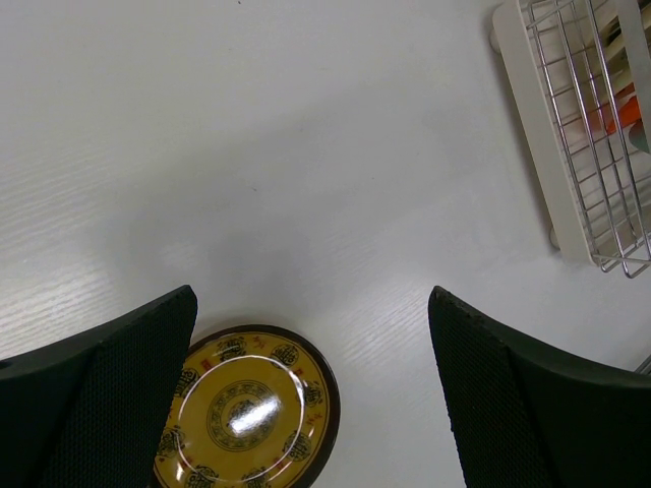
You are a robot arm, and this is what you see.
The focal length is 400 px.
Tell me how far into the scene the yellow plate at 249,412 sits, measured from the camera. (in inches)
approximately 12.1 in
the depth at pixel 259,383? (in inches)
approximately 12.2 in
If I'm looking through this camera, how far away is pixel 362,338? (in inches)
approximately 13.8 in
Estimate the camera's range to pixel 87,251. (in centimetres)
approximately 26.5 cm
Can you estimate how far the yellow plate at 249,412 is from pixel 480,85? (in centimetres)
approximately 38.1 cm
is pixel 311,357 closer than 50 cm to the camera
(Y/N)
Y
